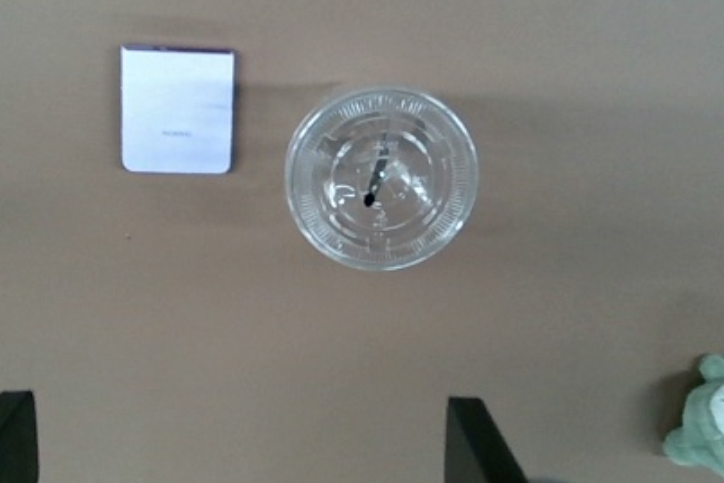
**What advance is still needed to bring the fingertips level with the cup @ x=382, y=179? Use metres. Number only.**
0.202

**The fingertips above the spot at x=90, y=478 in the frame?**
yes

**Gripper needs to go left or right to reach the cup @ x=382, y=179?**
right

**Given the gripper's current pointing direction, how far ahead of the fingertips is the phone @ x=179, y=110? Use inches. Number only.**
12.9

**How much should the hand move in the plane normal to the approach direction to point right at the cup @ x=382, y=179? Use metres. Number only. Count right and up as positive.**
(0.058, 0.026)

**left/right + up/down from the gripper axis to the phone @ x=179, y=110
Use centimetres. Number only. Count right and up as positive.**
(-6.6, 5.6)

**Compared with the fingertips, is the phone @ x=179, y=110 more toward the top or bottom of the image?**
top

